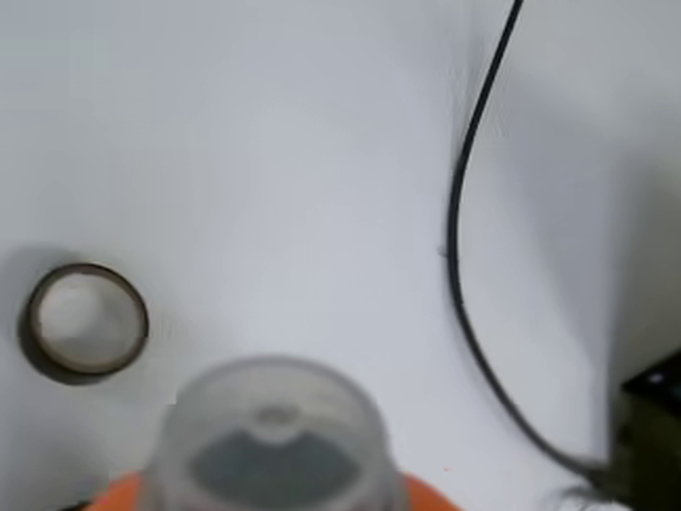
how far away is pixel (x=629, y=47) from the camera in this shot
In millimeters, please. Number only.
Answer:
660
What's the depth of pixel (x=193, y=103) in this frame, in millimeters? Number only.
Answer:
358
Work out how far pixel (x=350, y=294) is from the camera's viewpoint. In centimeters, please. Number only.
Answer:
37.2
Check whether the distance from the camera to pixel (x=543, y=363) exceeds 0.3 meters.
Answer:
Yes.
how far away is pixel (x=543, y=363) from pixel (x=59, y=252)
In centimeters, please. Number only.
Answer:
29.0
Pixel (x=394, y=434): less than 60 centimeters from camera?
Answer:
Yes.
